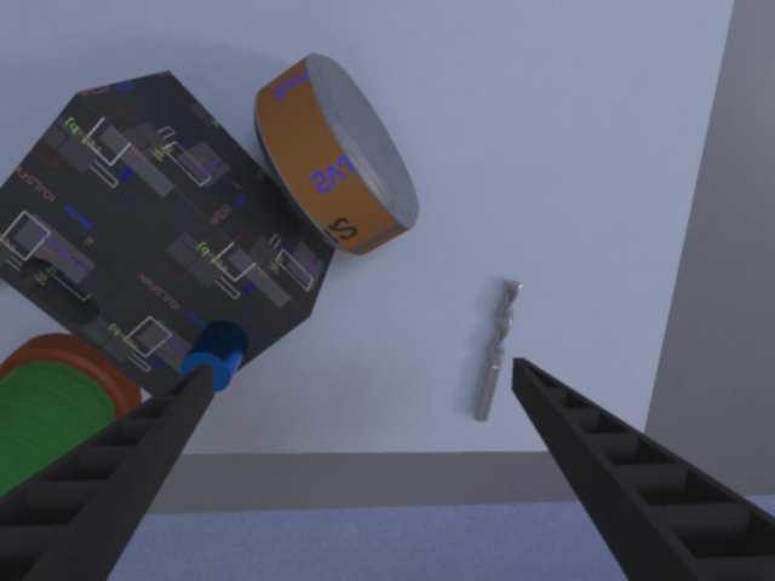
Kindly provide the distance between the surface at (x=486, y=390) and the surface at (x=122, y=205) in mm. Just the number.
231
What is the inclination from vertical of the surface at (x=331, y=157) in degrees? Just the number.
78
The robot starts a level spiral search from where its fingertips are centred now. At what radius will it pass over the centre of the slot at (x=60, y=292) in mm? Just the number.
148
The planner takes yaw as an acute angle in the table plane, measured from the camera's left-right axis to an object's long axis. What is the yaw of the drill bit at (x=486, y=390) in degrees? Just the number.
84
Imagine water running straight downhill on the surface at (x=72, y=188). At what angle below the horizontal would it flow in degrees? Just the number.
0
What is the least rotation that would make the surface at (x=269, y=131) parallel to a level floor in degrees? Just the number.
41
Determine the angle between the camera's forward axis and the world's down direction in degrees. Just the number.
29
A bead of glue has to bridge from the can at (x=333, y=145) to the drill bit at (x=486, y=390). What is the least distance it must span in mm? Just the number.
78
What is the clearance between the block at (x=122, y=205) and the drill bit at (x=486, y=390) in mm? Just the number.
99
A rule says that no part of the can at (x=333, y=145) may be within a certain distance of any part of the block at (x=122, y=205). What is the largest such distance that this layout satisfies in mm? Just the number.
27
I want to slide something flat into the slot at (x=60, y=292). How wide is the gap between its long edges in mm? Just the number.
20
